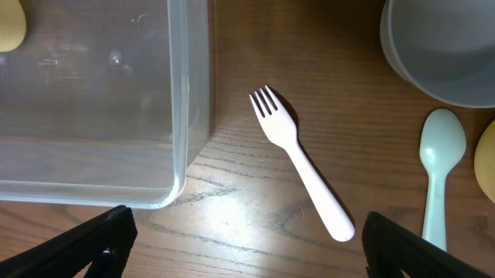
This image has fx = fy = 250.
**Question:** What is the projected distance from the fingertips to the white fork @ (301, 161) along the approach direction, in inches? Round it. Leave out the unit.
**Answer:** 5

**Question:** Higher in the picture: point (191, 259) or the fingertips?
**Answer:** the fingertips

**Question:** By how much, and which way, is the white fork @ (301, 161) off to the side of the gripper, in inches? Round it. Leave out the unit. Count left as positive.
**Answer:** -2

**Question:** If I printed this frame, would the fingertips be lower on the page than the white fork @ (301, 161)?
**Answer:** yes

